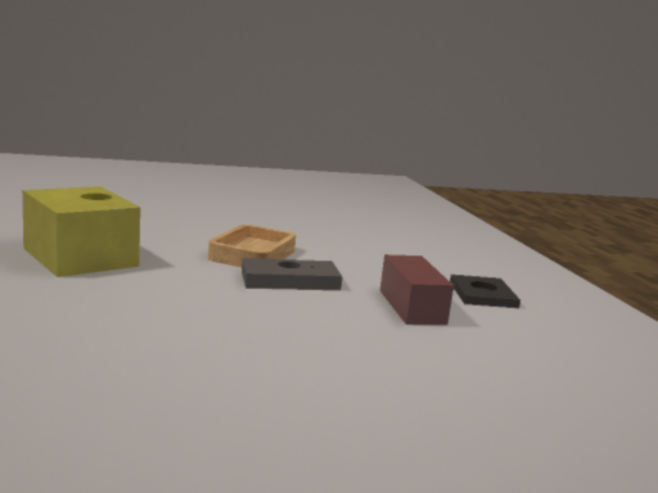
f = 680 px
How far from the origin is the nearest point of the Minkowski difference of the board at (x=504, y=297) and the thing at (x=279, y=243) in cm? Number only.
18.2
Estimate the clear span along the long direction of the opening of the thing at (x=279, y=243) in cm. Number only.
8.4
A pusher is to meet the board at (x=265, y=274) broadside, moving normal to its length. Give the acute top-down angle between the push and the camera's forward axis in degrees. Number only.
12
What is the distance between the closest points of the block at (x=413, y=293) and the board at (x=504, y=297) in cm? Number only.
3.8
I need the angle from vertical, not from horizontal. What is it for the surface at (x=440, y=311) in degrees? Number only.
0
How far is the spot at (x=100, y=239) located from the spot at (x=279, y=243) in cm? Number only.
19.1
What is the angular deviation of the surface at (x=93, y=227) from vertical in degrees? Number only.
0
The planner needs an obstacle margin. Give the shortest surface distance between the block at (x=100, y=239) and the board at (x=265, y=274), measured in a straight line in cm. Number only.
10.3
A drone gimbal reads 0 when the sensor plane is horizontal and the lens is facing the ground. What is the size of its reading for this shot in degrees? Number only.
74
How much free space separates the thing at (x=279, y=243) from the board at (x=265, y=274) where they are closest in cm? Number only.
0.6
